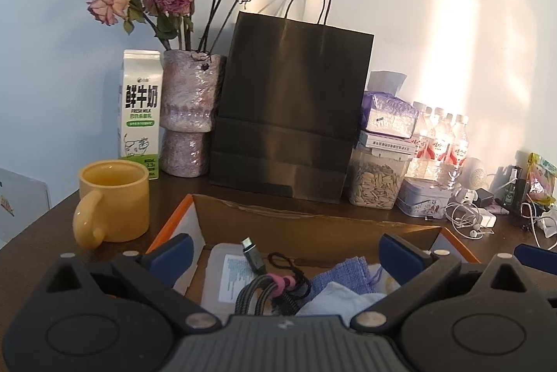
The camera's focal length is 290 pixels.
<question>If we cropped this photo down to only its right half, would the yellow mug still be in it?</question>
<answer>no</answer>
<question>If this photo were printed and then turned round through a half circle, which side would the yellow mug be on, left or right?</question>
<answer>right</answer>
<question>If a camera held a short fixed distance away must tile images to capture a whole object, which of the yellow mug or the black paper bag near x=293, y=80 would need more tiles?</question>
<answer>the black paper bag</answer>
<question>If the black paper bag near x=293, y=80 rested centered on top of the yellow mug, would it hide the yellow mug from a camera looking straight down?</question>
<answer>yes</answer>
